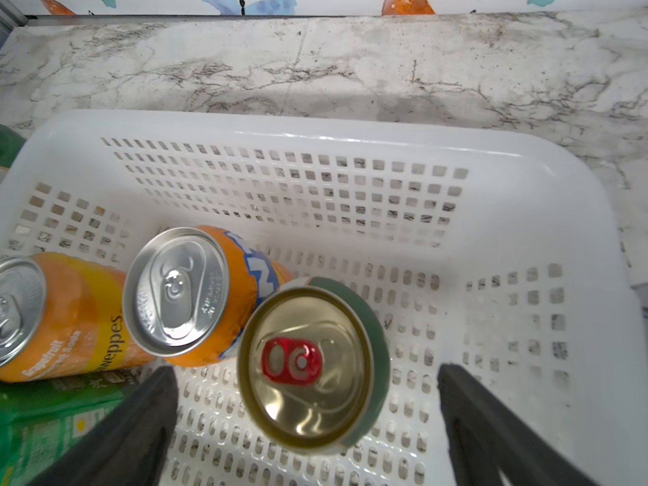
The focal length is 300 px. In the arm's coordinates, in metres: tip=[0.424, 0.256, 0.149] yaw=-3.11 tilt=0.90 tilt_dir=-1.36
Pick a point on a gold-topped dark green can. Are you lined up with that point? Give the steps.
Gold-topped dark green can: pixel (308, 413)
Where the gripper would land if lowered straight down: (313, 382)
Offset right in the image ~ -0.002 m
Offset up in the image ~ -0.010 m
Image right, in the arm's axes = (cos(yaw), sin(yaw)) = (cos(-3.11), sin(-3.11)) = (-1.000, -0.032)
Image up, in the arm's axes = (-sin(yaw), cos(yaw)) = (0.032, -1.000)
Move = offset right * image right + offset up * image up = -0.002 * (-1.000, -0.032) + (-0.010) * (0.032, -1.000) = (0.002, 0.010) m
Target = tip + move = (0.424, 0.256) + (0.002, 0.010) = (0.426, 0.266) m
Distance to move = sqrt(0.002**2 + 0.010**2) = 0.010 m
Lined up (within 0.02 m)? 0.010 < 0.02, so yes
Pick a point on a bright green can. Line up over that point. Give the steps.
Bright green can: pixel (6, 432)
Where the gripper would land if lowered straight down: (313, 382)
Offset right in the image ~ -0.151 m
Offset up in the image ~ -0.023 m
Image right, in the arm's axes = (cos(yaw), sin(yaw)) = (cos(-3.11), sin(-3.11)) = (-1.000, -0.032)
Image up, in the arm's axes = (-sin(yaw), cos(yaw)) = (0.032, -1.000)
Move = offset right * image right + offset up * image up = -0.151 * (-1.000, -0.032) + (-0.023) * (0.032, -1.000) = (0.150, 0.028) m
Target = tip + move = (0.424, 0.256) + (0.150, 0.028) = (0.574, 0.284) m
Distance to move = sqrt(0.150**2 + 0.028**2) = 0.153 m
Lined up before moving (within 0.02 m)? 0.153 >= 0.02, so no
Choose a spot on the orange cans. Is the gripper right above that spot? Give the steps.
Orange cans: pixel (174, 292)
Where the gripper would land if lowered straight down: (313, 382)
Offset right in the image ~ -0.063 m
Offset up in the image ~ 0.032 m
Image right, in the arm's axes = (cos(yaw), sin(yaw)) = (cos(-3.11), sin(-3.11)) = (-1.000, -0.032)
Image up, in the arm's axes = (-sin(yaw), cos(yaw)) = (0.032, -1.000)
Move = offset right * image right + offset up * image up = -0.063 * (-1.000, -0.032) + 0.032 * (0.032, -1.000) = (0.064, -0.030) m
Target = tip + move = (0.424, 0.256) + (0.064, -0.030) = (0.488, 0.226) m
Distance to move = sqrt(0.064**2 + (-0.030)**2) = 0.071 m
Lined up (within 0.02 m)? 0.071 >= 0.02, so no
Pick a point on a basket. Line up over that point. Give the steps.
Basket: pixel (286, 133)
Where the gripper would land if lowered straight down: (313, 382)
Offset right in the image ~ -0.016 m
Offset up in the image ~ 0.117 m
Image right, in the arm's axes = (cos(yaw), sin(yaw)) = (cos(-3.11), sin(-3.11)) = (-1.000, -0.032)
Image up, in the arm's axes = (-sin(yaw), cos(yaw)) = (0.032, -1.000)
Move = offset right * image right + offset up * image up = -0.016 * (-1.000, -0.032) + 0.117 * (0.032, -1.000) = (0.020, -0.116) m
Target = tip + move = (0.424, 0.256) + (0.020, -0.116) = (0.444, 0.140) m
Distance to move = sqrt(0.020**2 + (-0.116)**2) = 0.118 m
Lined up before moving (within 0.02 m)? 0.118 >= 0.02, so no
